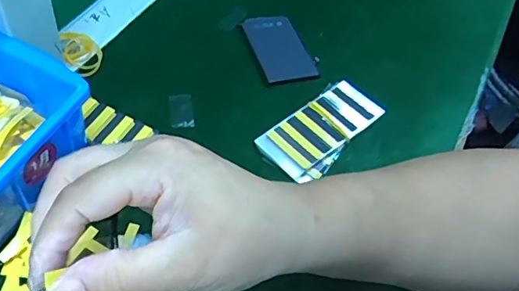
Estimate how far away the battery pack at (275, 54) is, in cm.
42.2
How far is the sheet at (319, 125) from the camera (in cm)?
37.6
